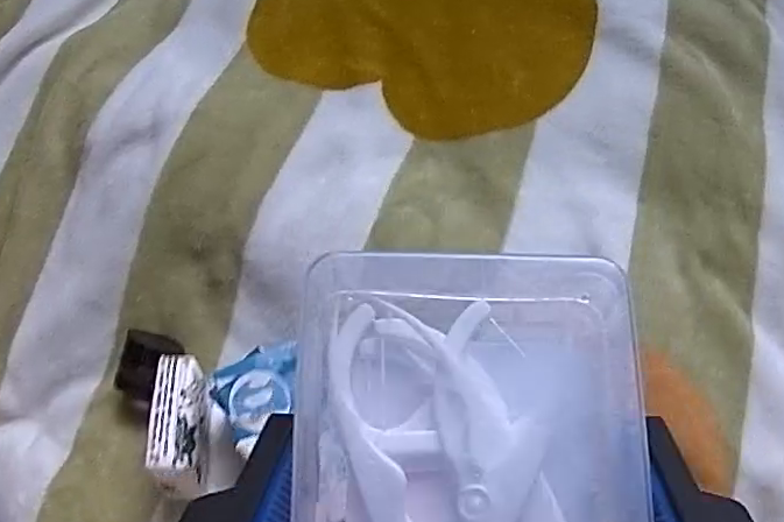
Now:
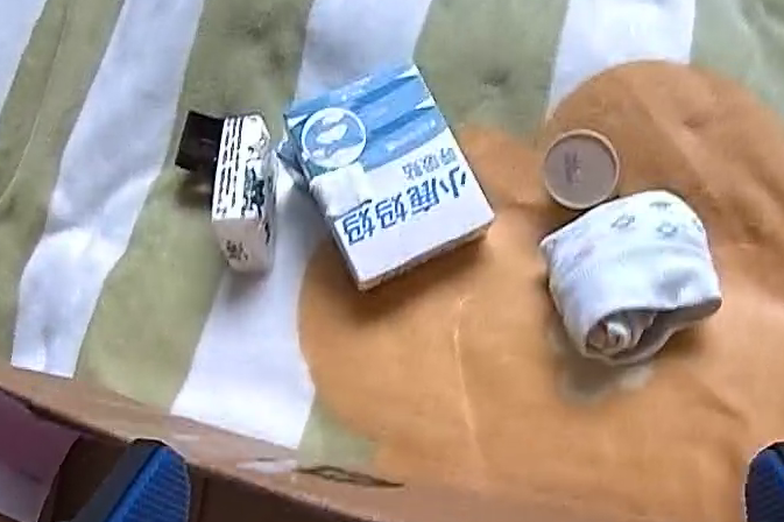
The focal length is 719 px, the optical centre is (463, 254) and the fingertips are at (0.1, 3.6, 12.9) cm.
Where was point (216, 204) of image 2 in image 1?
[149, 448]
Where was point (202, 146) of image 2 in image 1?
[139, 374]
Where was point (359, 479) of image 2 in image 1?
out of view
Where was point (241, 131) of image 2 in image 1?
[174, 373]
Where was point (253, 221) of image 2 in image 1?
[184, 470]
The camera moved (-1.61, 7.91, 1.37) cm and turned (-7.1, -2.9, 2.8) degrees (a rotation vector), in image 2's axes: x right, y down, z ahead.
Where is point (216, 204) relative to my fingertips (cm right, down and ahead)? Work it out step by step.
In image 1: (149, 448)
Lens distortion: too large to triangulate
Depth by eye ≈ 29.7 cm
Right of the camera ≈ -10.7 cm
Down from the camera ≈ -2.1 cm
Offset = (right, down, depth) − fingertips = (-10.7, -2.1, 29.7) − (0.1, 3.6, 12.9) = (-10.8, -5.7, 16.8) cm
Would the fingertips close on that exact spot? no
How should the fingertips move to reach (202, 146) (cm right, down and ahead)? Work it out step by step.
In image 1: (139, 374)
Lens distortion: too large to triangulate
Depth by eye ≈ 33.3 cm
Right of the camera ≈ -12.8 cm
Down from the camera ≈ -5.3 cm
Offset = (right, down, depth) − fingertips = (-12.8, -5.3, 33.3) − (0.1, 3.6, 12.9) = (-12.9, -8.9, 20.4) cm
Would the fingertips close on that exact spot? no
